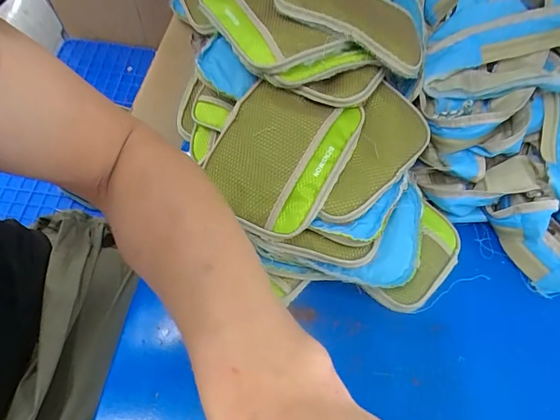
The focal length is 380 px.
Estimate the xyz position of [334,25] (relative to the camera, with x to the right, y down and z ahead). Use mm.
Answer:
(57, -192, 400)

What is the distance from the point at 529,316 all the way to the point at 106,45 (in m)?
1.075

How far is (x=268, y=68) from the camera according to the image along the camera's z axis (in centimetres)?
39.8

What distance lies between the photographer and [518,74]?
0.503 m

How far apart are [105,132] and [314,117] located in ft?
0.702

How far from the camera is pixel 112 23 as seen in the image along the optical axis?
3.283ft

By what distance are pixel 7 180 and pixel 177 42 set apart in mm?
488

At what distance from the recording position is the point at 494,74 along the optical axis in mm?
511

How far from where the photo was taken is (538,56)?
1.695ft

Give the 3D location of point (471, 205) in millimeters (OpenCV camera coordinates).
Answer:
(225, -5, 454)

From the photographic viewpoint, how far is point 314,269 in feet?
1.353

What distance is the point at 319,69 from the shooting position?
0.413 m

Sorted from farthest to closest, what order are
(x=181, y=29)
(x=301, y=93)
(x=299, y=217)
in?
(x=181, y=29) → (x=301, y=93) → (x=299, y=217)

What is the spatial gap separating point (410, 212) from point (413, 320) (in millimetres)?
121

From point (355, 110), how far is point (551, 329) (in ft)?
1.090

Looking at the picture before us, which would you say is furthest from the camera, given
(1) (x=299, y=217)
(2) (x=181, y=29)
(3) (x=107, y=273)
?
(2) (x=181, y=29)

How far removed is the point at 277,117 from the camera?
412 millimetres

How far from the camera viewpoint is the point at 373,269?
0.411 m

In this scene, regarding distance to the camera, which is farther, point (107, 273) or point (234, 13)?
point (107, 273)

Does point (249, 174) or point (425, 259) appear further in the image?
point (425, 259)

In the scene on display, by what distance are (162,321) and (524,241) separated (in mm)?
418

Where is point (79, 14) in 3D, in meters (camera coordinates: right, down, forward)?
(-0.534, -0.521, 1.024)
